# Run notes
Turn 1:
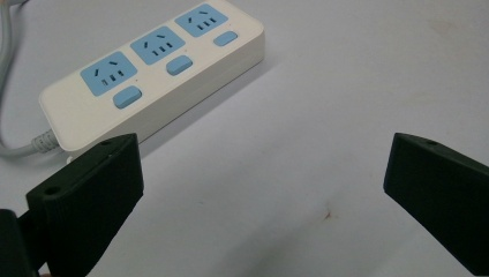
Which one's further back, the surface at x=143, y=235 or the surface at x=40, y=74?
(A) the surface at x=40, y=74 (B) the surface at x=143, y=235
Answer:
(A) the surface at x=40, y=74
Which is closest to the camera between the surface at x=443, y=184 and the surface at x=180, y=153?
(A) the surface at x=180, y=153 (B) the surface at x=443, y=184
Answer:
(B) the surface at x=443, y=184
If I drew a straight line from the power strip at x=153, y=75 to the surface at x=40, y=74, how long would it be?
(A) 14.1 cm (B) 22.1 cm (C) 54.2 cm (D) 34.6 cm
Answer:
(A) 14.1 cm
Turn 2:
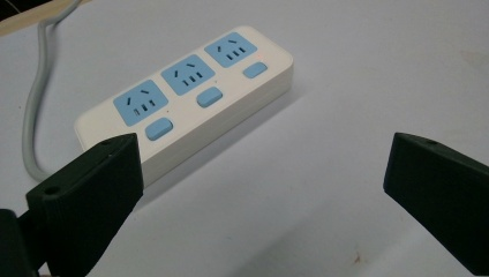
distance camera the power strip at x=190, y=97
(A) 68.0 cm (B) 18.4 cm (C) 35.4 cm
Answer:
(B) 18.4 cm
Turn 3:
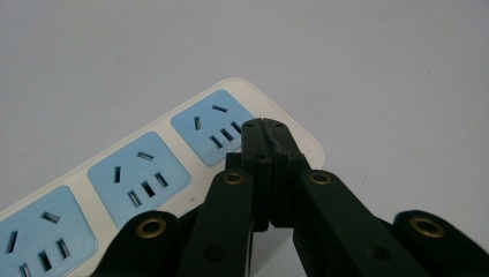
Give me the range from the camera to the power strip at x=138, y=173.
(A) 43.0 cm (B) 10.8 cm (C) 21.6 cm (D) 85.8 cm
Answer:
(B) 10.8 cm
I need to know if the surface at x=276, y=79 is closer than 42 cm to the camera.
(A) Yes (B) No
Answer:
(A) Yes
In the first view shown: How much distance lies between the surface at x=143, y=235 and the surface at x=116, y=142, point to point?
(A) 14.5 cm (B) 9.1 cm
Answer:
(B) 9.1 cm
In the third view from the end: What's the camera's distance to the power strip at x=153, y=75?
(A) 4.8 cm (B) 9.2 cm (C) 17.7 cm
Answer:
(C) 17.7 cm
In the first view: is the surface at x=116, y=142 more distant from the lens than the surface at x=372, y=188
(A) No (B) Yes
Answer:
(A) No
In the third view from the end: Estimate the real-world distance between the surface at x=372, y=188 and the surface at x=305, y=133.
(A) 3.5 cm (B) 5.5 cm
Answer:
(B) 5.5 cm
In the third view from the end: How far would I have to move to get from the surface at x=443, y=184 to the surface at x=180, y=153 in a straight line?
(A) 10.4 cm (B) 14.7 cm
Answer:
(B) 14.7 cm
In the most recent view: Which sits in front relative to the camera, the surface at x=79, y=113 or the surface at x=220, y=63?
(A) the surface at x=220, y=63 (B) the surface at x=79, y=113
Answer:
(B) the surface at x=79, y=113
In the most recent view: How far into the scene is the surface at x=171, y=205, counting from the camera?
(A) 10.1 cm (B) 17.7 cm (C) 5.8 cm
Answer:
(A) 10.1 cm
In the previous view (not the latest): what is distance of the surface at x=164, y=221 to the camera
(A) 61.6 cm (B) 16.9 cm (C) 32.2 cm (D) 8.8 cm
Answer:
(B) 16.9 cm
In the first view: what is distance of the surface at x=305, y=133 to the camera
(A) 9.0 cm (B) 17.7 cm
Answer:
(B) 17.7 cm
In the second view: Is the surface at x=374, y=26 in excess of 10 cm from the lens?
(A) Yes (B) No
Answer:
(A) Yes
